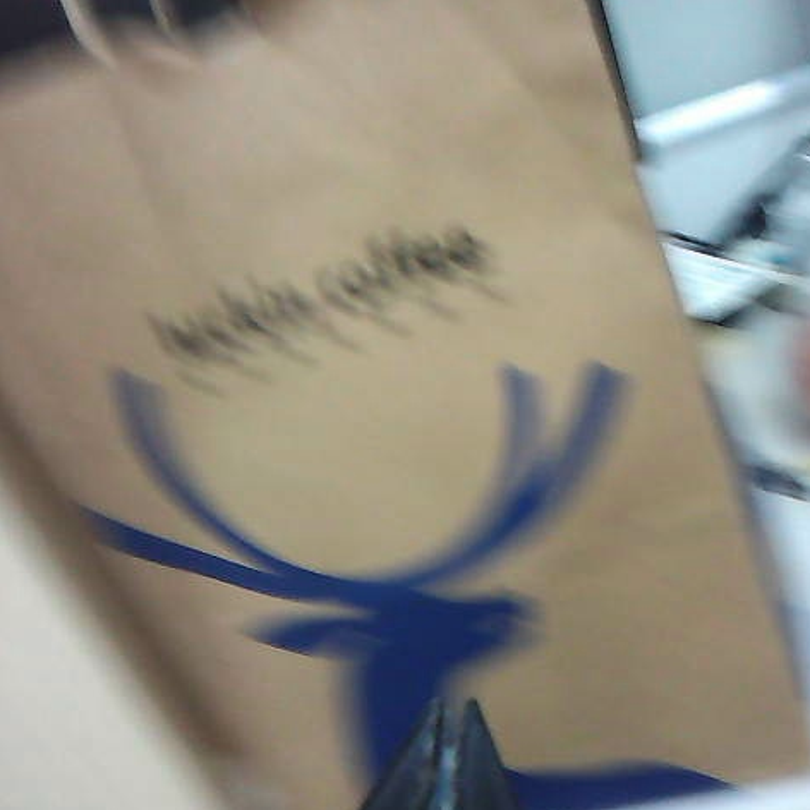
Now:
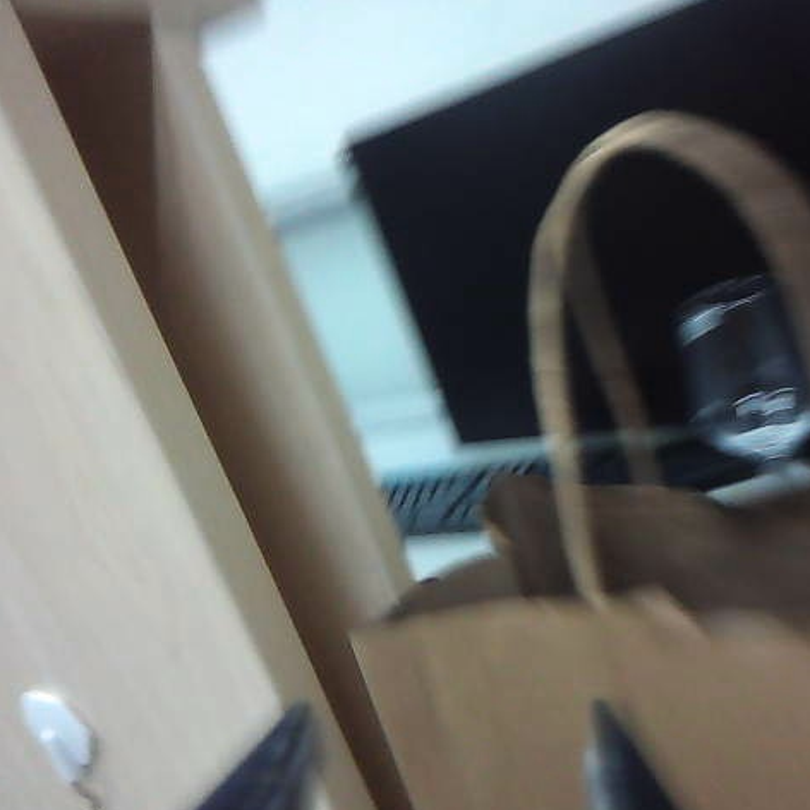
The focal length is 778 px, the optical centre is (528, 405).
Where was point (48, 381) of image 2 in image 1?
out of view
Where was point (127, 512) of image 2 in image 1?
out of view
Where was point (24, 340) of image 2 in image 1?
out of view
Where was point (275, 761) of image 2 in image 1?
on the gripper
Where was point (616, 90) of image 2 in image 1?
out of view
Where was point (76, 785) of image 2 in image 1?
out of view
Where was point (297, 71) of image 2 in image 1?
out of view
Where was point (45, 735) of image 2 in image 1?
out of view
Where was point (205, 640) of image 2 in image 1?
out of view
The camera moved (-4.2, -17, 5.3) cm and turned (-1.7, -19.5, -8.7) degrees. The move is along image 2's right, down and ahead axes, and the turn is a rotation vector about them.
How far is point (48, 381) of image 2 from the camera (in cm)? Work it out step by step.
In image 1: out of view, so can't triangulate
Depth by eye ≈ 20.3 cm
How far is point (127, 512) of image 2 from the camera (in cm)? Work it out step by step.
In image 1: out of view, so can't triangulate
Depth by eye ≈ 21.0 cm
